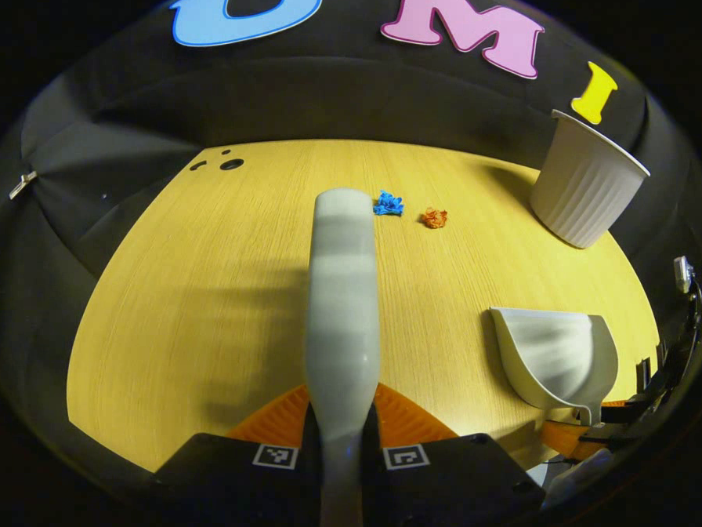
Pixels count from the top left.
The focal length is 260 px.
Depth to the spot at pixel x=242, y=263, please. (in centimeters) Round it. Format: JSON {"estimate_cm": 30}
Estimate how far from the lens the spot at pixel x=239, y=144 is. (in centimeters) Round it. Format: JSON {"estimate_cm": 56}
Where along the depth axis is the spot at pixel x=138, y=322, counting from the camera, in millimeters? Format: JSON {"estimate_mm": 230}
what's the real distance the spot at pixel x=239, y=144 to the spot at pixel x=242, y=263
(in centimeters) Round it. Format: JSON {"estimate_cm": 48}
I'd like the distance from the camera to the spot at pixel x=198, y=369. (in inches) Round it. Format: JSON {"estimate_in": 8}
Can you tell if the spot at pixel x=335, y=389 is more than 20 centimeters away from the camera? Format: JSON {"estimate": false}
